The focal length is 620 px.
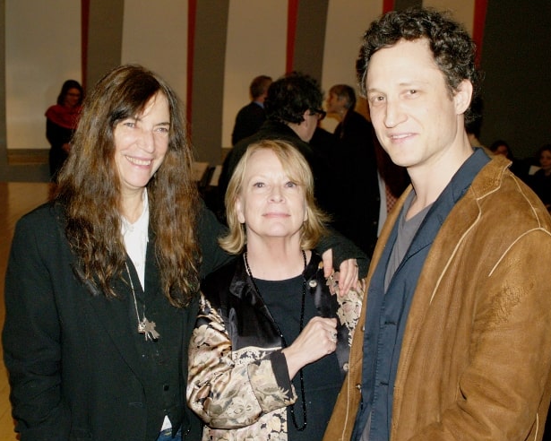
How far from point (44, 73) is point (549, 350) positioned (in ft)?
38.8

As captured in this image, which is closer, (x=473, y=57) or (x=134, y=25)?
(x=473, y=57)

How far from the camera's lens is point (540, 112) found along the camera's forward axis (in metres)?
12.0

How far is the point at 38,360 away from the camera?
1.85 metres

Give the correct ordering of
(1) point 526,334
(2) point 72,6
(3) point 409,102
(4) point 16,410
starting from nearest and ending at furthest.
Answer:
(1) point 526,334 < (3) point 409,102 < (4) point 16,410 < (2) point 72,6

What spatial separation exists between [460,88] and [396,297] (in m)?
0.56

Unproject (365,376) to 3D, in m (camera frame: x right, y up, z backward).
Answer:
(0.25, -0.43, -1.73)

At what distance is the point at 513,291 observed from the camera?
1247mm

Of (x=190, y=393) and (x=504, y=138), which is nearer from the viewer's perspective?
(x=190, y=393)

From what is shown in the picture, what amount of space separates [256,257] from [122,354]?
21.4 inches

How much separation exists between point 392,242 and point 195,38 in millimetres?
10552

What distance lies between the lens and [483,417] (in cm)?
128

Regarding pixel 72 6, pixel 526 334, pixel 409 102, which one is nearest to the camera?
pixel 526 334

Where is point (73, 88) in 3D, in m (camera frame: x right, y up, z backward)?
(-3.15, 2.07, -9.68)

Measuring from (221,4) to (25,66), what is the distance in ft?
12.6

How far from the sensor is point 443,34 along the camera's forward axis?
1576mm

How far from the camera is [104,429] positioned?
195cm

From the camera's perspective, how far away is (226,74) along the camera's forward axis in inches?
462

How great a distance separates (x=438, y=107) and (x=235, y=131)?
21.0 ft

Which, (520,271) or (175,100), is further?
(175,100)

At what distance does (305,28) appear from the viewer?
11.7 m

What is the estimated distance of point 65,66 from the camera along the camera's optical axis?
11.6 m

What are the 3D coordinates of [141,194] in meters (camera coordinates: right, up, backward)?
(-0.47, 0.09, -2.19)
